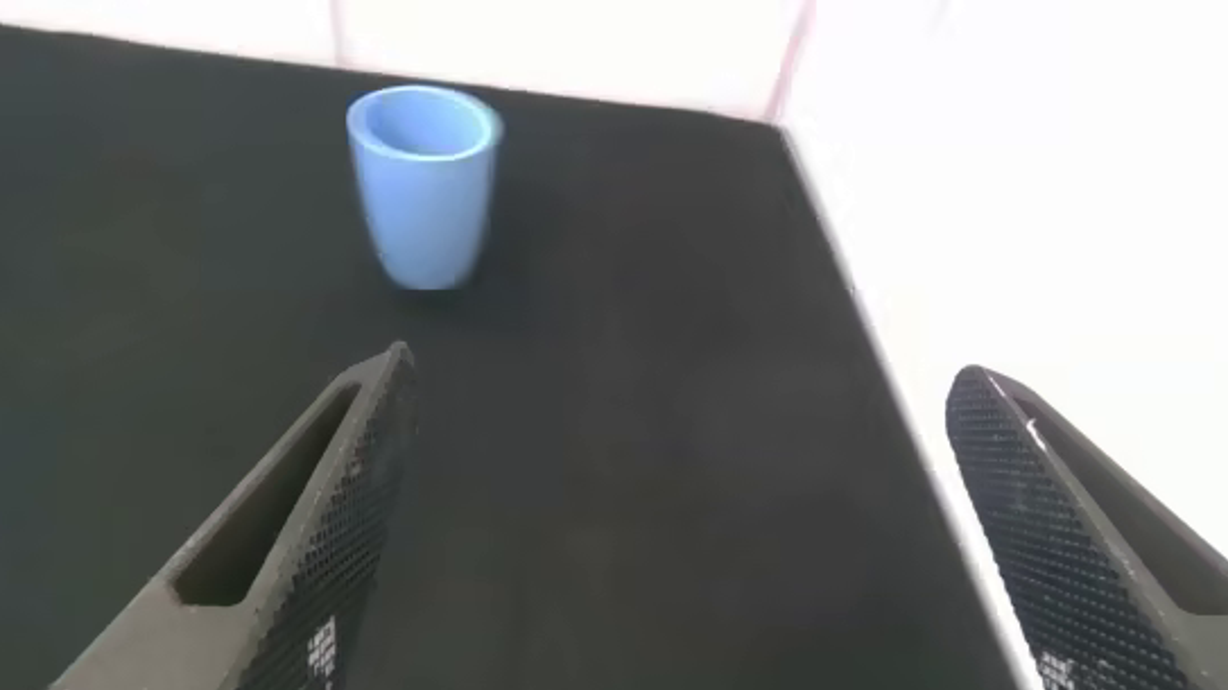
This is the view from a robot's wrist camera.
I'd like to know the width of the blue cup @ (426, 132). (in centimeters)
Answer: 7.5
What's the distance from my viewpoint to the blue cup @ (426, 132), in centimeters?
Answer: 44.5
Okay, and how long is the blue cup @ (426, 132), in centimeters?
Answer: 11.8
